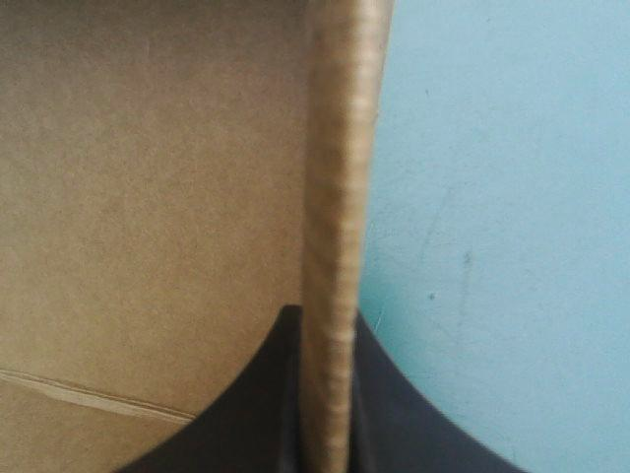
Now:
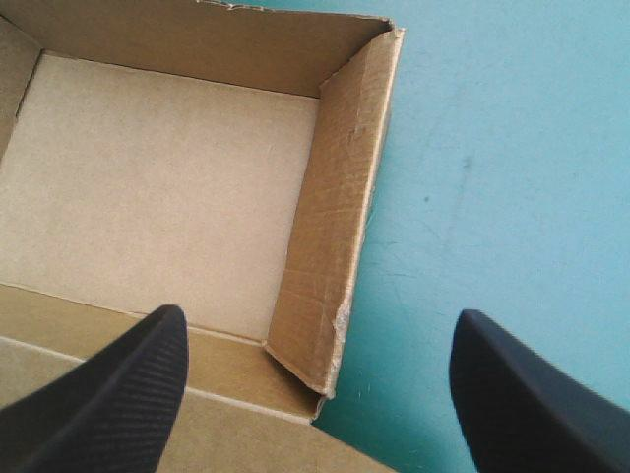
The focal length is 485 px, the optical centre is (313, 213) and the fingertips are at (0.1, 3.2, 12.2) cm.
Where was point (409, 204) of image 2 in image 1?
[416, 303]
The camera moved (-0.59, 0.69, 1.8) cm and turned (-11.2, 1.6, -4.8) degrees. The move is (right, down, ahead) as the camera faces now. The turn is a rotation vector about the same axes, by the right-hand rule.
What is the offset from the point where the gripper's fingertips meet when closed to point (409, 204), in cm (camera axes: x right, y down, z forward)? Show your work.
In image 1: (416, 303)
Lens distortion: small
With the camera's turn undone = (416, 303) rotated by (11.2, -1.6, 4.8) degrees = (396, 215)
Shift in x = 396 - 409 = -13 px
Pixels from centre = 396 - 313 = 83 px
Depth = (focal length * move right - pixels from centre * move ahead) / shift = (485 * (-0.59) - 83 * 1.8) / (-13) = (-286.15 - 149.4) / (-13) = -435.55 / (-13) = 33.5 cm
Right of the camera = (x - centre x) * depth / focal length = (409 - 313) * 33.5 / 485 = 6.6 cm
Down from the camera = (y - centre y) * depth / focal length = (204 - 213) * 33.5 / 485 = -0.6 cm
From the fingertips = (right, down, depth) - fingertips = (6.6, -0.6, 33.5) - (0.1, 3.2, 12.2) = (6.5, -3.8, 21.3) cm
If I closed now, would that point be between the fingertips? no
